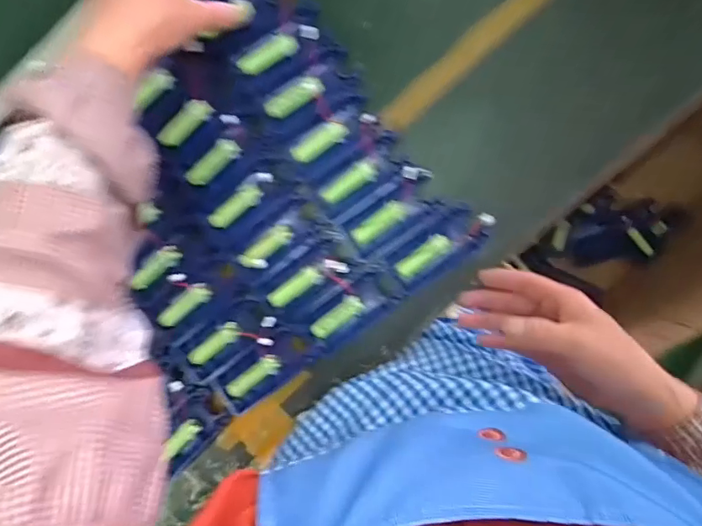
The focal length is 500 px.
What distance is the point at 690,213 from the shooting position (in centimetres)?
72.9

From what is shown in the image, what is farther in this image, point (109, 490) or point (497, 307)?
point (497, 307)

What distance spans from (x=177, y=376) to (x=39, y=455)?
26.8 centimetres

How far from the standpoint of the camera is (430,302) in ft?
1.454

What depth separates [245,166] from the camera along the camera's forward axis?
46.5 cm

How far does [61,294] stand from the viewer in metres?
0.295

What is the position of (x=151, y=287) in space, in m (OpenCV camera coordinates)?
(-0.183, 0.023, 0.479)

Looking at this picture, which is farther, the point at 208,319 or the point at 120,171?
the point at 208,319

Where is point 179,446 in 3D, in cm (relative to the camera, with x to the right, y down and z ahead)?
(-15.9, 17.2, 48.1)

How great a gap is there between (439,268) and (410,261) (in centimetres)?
2.6

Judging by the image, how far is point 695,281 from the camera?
0.606 m

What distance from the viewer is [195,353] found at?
0.480 metres

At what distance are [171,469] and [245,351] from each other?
0.423 ft

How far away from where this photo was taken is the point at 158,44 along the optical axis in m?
0.370

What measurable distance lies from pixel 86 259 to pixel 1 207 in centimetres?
5.0

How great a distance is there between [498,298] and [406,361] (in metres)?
0.099

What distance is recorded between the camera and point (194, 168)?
1.541ft

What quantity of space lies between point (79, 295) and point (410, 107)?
0.981ft

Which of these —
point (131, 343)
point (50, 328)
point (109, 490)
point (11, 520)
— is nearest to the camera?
point (11, 520)

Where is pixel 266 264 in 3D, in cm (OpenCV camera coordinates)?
(-7.7, 0.1, 46.8)

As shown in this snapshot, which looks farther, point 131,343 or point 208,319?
point 208,319

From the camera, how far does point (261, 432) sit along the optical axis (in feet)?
1.611

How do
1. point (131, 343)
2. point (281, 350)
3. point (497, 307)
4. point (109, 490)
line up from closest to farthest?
point (109, 490) → point (131, 343) → point (497, 307) → point (281, 350)
